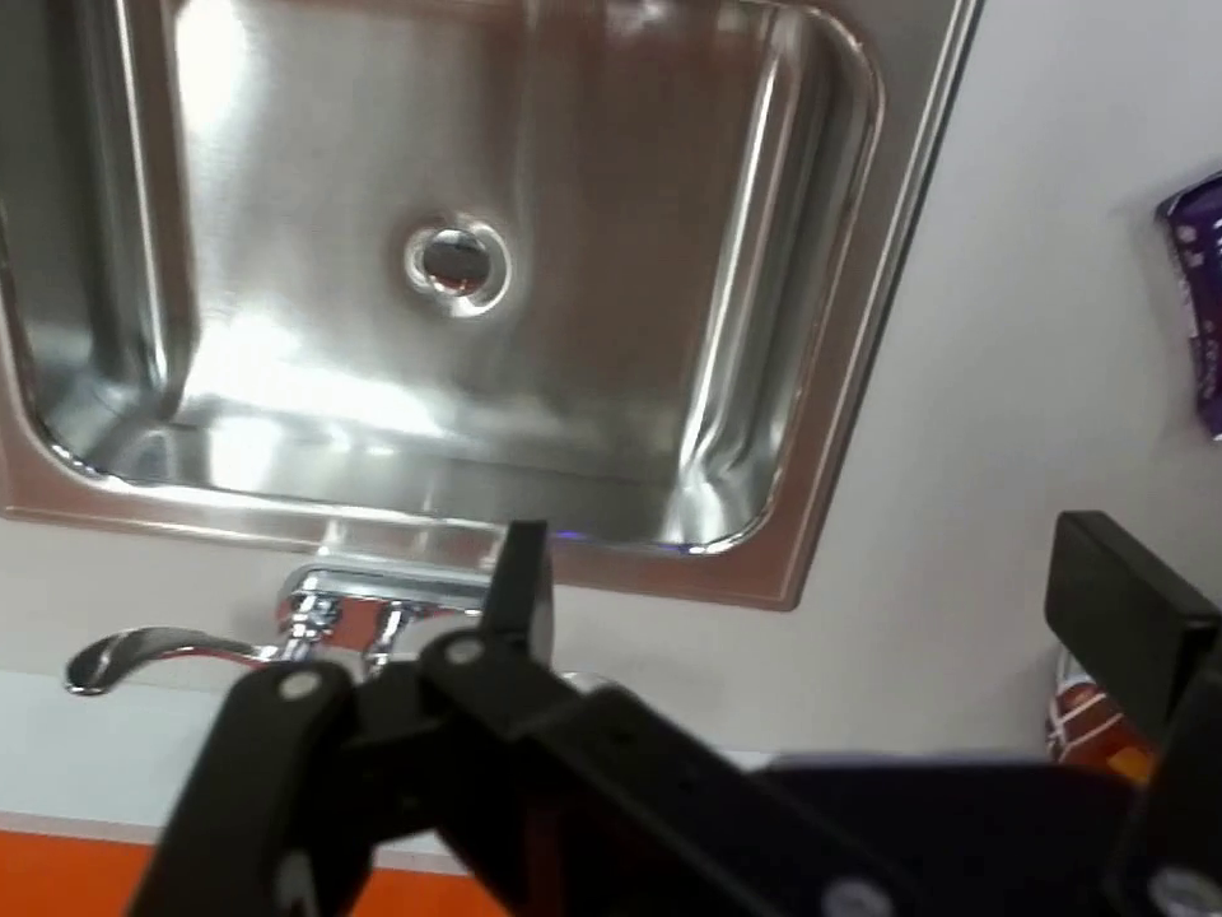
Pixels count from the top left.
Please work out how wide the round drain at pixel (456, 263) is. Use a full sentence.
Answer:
To grasp the round drain at pixel (456, 263), the gripper must open about 0.064 m.
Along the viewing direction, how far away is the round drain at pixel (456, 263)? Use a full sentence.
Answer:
Measured from the camera, the round drain at pixel (456, 263) is 0.577 m away.
